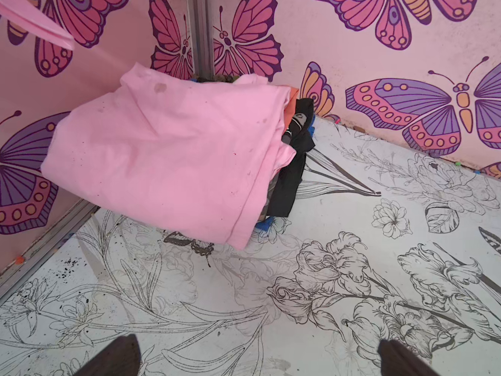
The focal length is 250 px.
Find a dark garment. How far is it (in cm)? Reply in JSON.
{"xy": [286, 200], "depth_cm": 33.1}
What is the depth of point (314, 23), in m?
0.416
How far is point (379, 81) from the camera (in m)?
0.429
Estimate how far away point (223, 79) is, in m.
0.534
